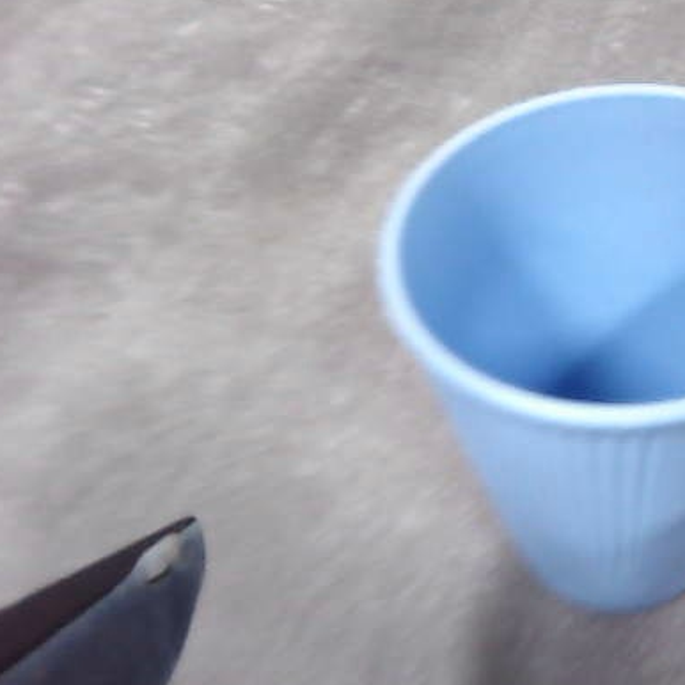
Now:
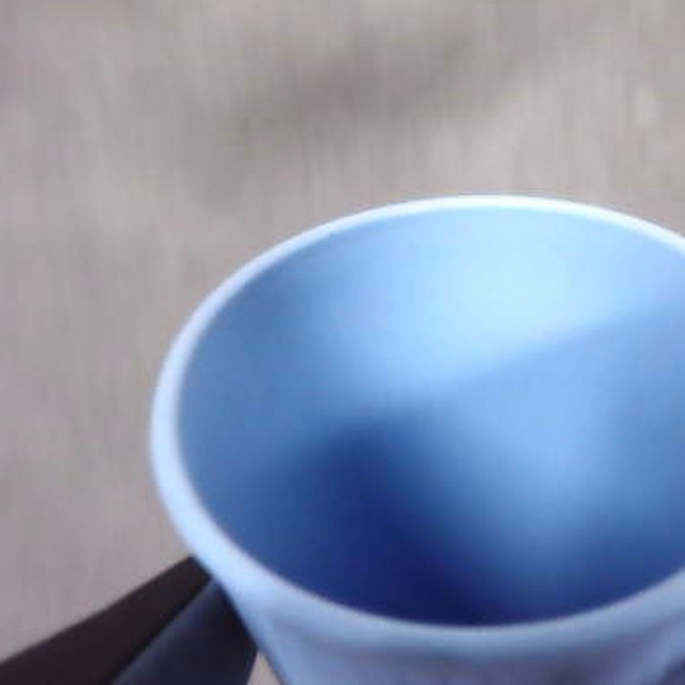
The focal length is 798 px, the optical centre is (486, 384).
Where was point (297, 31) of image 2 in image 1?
[278, 158]
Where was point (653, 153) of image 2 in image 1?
hidden
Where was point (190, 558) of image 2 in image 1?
on the gripper
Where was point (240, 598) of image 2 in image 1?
on the gripper
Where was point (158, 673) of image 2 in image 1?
on the gripper
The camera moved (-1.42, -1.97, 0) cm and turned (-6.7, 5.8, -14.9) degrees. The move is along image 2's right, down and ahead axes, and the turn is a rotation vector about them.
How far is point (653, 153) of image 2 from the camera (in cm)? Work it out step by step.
Same point in image 1: hidden, so can't triangulate
Depth ~ 30.9 cm
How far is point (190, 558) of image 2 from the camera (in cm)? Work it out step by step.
Same point in image 1: it moves with the camera, so can't triangulate
Depth ~ 11.3 cm
